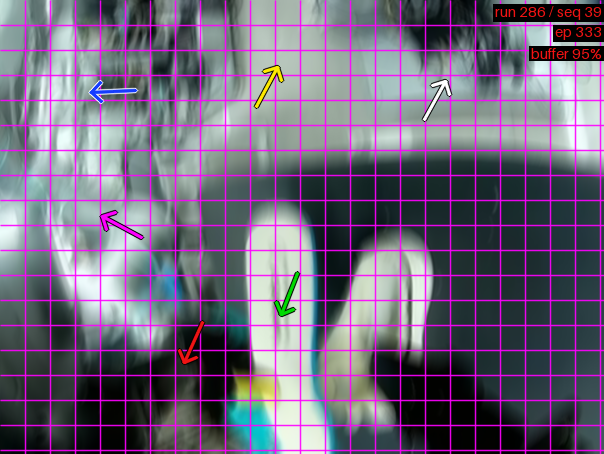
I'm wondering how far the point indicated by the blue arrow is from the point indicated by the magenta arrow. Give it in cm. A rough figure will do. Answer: roughly 346 centimeters
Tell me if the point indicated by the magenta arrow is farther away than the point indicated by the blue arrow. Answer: No.
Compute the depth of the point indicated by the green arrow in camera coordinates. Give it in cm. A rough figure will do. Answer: It's roughly 17 centimeters from the lens.
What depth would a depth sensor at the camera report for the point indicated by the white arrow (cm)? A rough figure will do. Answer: Somewhere near 67 centimeters.
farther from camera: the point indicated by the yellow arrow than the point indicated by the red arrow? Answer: Yes.
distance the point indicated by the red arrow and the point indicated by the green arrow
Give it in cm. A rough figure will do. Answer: My estimate is 9 centimeters.
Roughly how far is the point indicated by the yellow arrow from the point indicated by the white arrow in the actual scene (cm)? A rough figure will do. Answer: ~97 centimeters
